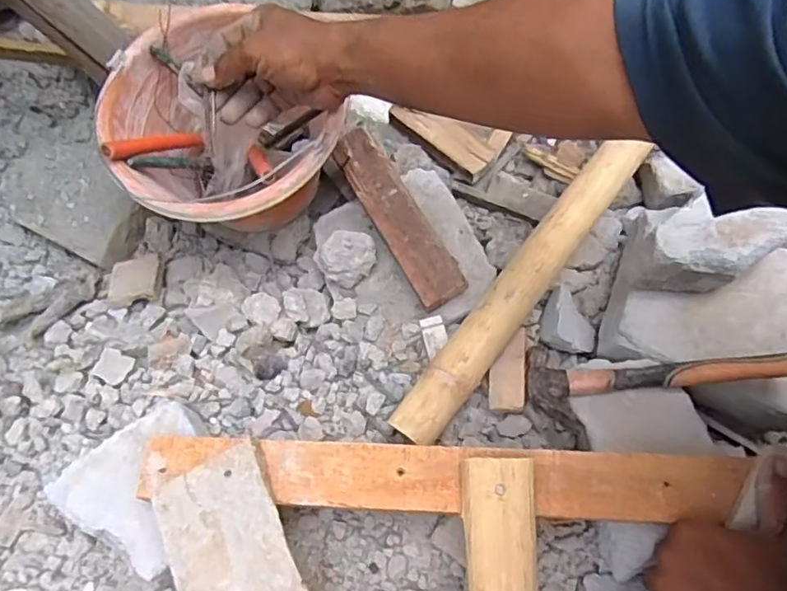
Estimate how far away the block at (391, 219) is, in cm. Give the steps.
Edges: (346, 132), (449, 300)
Real span ~ 23.7 cm
Span in the image = sqrt((449 - 346)**2 + (300 - 132)**2) = 197 px
Focal length ~ 590 px
Depth = focal length * real span / span in the image = 590 * 23.7 / 197 = 71.0 cm
